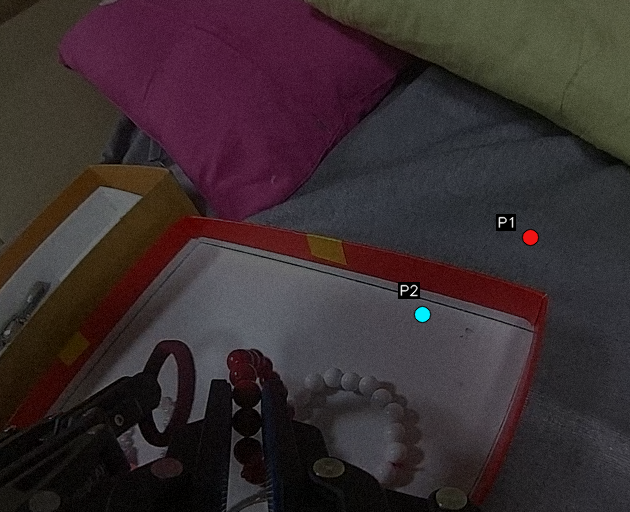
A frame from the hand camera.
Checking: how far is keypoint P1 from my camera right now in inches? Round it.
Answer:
9
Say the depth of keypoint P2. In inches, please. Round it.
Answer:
8
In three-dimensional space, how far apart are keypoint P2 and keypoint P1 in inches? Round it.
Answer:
4
